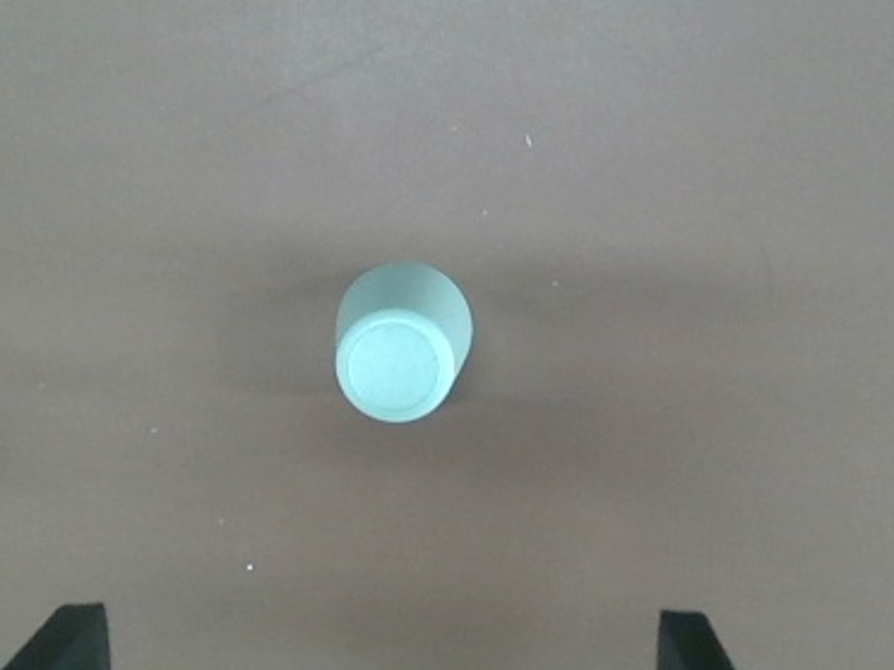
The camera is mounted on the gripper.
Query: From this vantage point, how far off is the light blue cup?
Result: 437 millimeters
